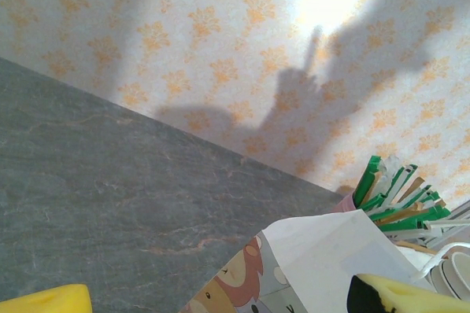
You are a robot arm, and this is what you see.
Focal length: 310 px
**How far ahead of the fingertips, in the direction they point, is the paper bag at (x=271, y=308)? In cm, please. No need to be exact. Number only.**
5

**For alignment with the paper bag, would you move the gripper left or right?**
right

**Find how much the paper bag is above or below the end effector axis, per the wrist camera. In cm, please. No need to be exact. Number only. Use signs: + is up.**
-7

